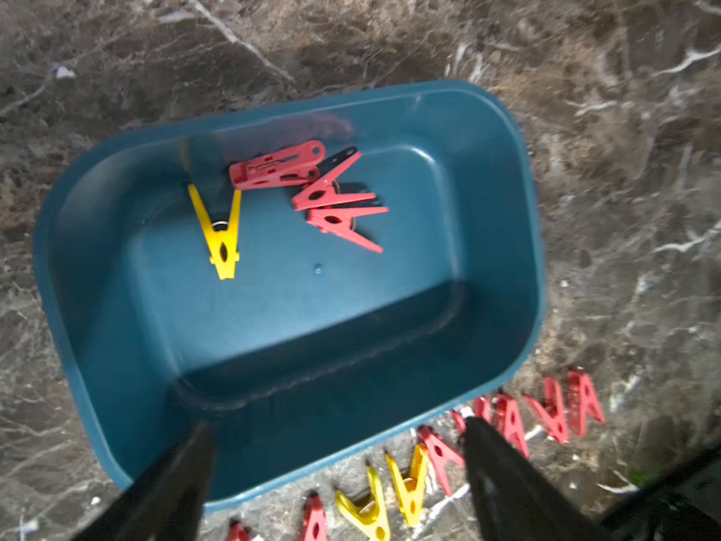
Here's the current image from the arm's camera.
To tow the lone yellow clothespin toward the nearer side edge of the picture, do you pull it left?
yes
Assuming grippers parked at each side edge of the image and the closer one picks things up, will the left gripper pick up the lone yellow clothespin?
yes
